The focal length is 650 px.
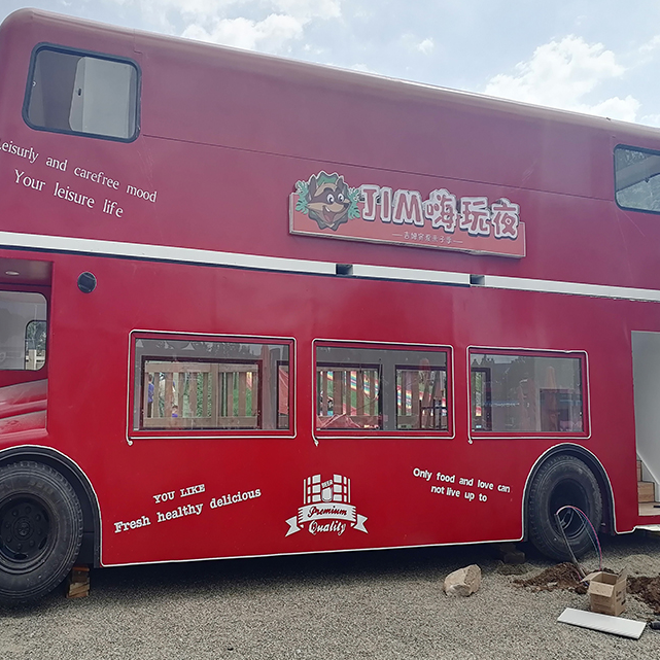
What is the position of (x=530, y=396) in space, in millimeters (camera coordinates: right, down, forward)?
(2043, 683, 6690)

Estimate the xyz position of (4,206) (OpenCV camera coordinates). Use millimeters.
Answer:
(-2521, -957, 5048)

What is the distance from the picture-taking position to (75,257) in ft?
17.2

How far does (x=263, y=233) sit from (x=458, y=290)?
2.04 metres

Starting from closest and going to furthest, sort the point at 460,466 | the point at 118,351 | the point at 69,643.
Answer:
the point at 69,643 < the point at 118,351 < the point at 460,466

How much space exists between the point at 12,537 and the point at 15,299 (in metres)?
2.13

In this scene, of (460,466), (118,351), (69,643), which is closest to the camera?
(69,643)

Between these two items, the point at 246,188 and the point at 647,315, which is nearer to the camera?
the point at 246,188

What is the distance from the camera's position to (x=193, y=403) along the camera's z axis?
5452mm

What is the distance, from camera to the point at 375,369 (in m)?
6.13

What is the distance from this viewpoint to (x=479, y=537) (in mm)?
6292

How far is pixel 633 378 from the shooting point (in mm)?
7779

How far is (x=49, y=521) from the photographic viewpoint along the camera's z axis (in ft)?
16.3

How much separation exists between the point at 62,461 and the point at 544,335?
4738mm

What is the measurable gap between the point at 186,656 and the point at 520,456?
12.5 ft

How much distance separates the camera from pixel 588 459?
6.81m

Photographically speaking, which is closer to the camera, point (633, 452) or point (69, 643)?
point (69, 643)

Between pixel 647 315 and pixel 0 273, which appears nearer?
pixel 0 273

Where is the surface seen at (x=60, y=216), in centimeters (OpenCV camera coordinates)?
(-216, -91, 523)

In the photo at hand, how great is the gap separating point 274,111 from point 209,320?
2039 mm

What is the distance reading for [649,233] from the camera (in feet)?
24.4

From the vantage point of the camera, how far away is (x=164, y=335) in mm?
5431

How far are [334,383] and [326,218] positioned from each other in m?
1.52
